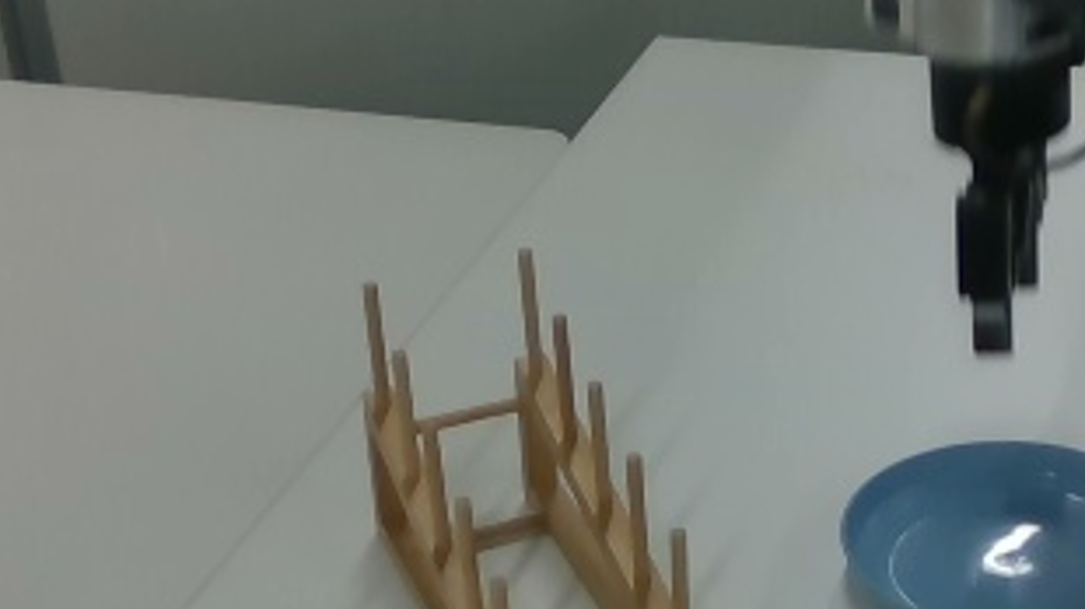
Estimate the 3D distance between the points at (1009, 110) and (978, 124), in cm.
1.9
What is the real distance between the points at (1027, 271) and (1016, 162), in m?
0.12
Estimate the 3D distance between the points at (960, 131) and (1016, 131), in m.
0.03
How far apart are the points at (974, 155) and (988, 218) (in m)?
0.04
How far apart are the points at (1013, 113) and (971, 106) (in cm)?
2.3
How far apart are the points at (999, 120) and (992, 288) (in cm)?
9.0
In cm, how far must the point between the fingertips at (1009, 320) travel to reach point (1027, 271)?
4.6
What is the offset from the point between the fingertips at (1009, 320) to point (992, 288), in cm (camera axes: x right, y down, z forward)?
-2.9, -0.5, -8.4
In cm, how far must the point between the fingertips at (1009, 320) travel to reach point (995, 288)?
8.9
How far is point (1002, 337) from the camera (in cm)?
120.1
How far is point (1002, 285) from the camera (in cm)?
116.5
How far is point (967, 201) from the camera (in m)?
1.16
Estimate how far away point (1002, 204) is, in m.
1.15
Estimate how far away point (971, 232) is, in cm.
115.9
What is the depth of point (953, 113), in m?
1.17
